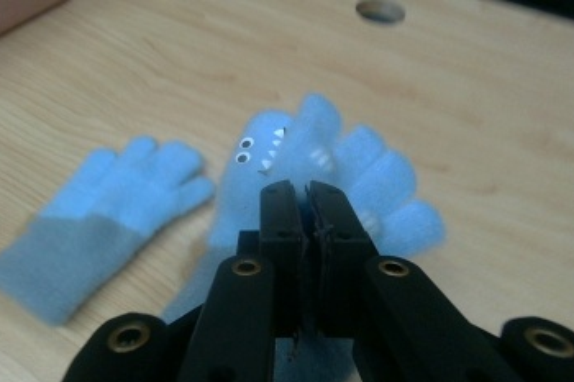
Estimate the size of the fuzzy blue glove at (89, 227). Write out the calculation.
True span ≈ 12.7 cm
Opposite edges: (10, 296), (185, 145)
Span in the image = √((185 - 10)² + (296 - 145)²) = 231 px
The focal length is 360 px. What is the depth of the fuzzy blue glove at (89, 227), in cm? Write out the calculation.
Distance = focal length × true span / span in the image = 360 × 12.7 / 231 = 19.8 cm
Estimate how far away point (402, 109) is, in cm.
27.9
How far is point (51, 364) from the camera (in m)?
0.174
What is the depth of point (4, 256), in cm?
18.5
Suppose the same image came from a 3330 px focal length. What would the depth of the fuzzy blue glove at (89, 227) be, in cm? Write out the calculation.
Distance = focal length × true span / span in the image = 3330 × 12.7 / 231 = 183.1 cm
